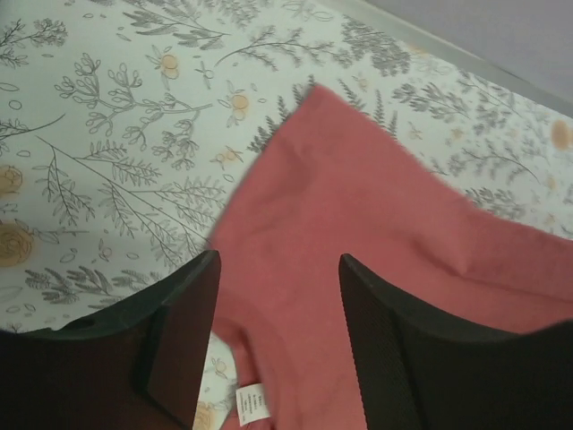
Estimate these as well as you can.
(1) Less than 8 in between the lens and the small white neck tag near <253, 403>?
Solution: nope
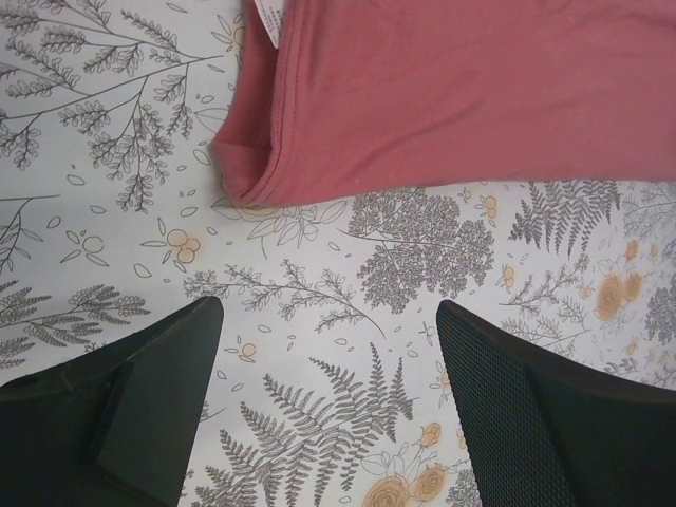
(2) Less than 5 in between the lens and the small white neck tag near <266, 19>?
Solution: nope
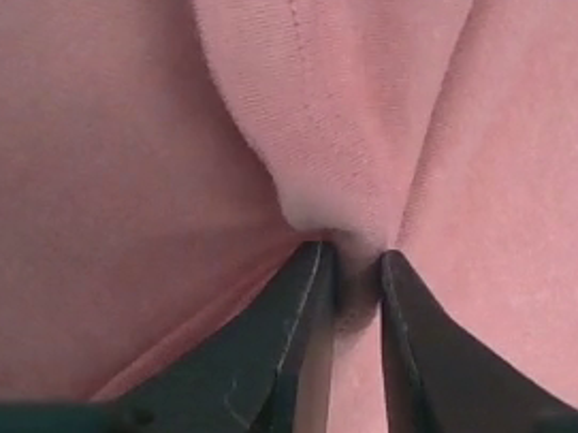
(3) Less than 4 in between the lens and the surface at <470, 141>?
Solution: nope
